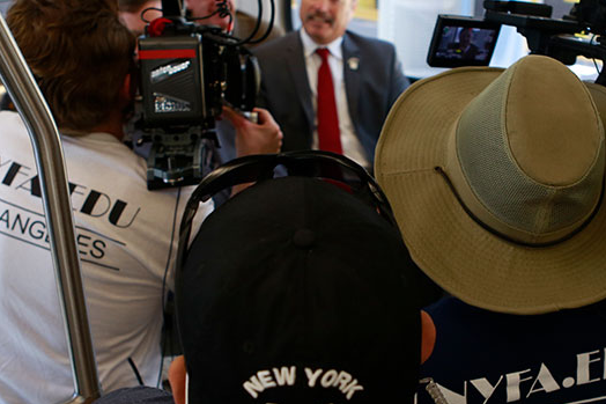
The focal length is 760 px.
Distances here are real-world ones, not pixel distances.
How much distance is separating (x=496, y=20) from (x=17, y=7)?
1.01 meters

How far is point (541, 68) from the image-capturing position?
1.11 metres

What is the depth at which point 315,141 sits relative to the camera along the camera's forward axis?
3123 mm

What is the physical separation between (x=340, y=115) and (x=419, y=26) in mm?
1101

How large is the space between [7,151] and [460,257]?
882 mm

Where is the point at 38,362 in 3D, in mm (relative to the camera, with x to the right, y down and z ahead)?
(-498, 305, 1480)

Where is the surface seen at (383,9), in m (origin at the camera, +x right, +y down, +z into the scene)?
(0.45, -1.06, 4.16)

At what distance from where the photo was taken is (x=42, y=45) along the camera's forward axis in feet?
5.15

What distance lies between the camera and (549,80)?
1095mm

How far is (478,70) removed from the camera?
1446 millimetres

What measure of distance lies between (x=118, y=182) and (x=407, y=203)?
56cm

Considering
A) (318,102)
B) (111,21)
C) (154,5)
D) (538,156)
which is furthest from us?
(154,5)

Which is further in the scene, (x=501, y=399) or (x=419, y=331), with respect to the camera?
(x=501, y=399)

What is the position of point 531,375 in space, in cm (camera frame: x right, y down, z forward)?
(34, 26, 111)

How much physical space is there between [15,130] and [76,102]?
138 mm

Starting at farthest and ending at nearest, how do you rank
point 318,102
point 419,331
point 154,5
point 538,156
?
point 154,5 > point 318,102 > point 538,156 > point 419,331

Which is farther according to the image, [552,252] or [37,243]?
[37,243]

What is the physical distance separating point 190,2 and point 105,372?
8.38 ft

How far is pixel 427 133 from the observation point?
1367 millimetres

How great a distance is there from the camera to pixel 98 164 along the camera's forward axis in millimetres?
1490

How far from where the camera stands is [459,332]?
3.74 feet

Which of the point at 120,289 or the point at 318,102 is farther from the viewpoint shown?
the point at 318,102

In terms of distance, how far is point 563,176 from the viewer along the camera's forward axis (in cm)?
104
